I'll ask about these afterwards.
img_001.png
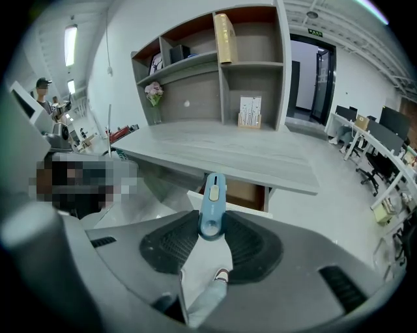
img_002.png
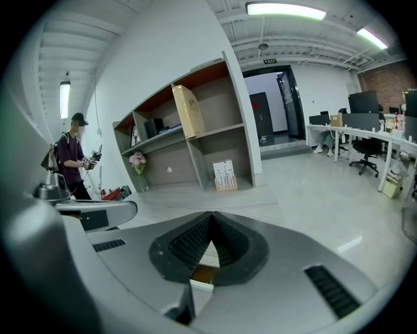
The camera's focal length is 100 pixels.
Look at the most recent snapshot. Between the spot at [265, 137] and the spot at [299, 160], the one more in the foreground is the spot at [299, 160].
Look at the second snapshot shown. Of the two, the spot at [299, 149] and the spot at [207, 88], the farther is the spot at [299, 149].
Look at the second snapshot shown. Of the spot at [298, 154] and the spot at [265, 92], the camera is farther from the spot at [265, 92].
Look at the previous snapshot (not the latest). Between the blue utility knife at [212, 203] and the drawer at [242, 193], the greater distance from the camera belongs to the drawer.
